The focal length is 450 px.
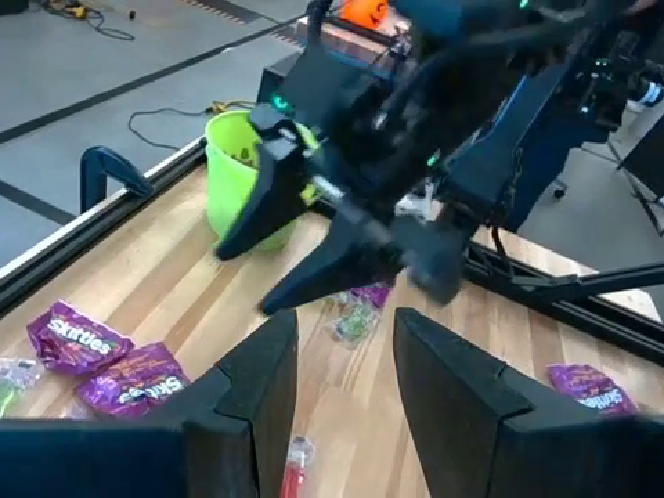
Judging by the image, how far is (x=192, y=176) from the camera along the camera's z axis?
23.90 inches

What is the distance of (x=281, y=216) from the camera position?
0.305 m

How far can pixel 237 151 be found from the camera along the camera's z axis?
0.566 metres

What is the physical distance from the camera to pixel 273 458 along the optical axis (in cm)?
7.3

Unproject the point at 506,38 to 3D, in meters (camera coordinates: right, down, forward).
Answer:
(0.084, -0.101, 0.219)

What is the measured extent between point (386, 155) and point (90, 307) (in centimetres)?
31.3

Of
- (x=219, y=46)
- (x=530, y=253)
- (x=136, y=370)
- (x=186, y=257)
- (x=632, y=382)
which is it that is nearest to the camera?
(x=136, y=370)

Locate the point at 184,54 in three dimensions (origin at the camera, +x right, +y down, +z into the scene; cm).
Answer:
(-109.7, -144.3, 327.3)

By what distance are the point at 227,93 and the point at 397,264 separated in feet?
9.956

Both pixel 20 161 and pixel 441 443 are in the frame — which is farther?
pixel 20 161

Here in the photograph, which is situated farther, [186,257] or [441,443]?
[186,257]

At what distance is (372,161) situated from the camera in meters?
0.252

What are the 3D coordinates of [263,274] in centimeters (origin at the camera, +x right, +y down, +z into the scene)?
(-7.8, 2.9, 50.7)

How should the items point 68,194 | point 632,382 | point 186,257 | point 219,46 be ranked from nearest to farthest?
point 186,257, point 632,382, point 68,194, point 219,46

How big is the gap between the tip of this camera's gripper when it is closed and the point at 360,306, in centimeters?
40.4

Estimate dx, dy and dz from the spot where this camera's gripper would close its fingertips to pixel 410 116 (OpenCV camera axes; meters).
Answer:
(0.037, -0.091, 0.135)

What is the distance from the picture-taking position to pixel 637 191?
388.9 cm

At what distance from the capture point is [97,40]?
9.854 feet

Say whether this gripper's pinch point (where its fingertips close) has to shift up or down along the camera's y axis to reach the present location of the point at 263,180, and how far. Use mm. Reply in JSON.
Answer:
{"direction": "up", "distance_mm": 63}

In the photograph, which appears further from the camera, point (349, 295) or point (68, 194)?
point (68, 194)

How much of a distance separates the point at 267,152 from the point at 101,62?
3.083 metres

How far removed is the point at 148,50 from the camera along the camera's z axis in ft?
10.330

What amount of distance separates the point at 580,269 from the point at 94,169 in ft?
2.381

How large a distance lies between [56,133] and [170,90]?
90.9 centimetres

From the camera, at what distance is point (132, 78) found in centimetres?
274.5

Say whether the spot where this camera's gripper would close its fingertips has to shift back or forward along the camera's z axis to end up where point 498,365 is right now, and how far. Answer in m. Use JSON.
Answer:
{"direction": "back", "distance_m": 0.033}

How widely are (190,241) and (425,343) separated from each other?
0.463 metres
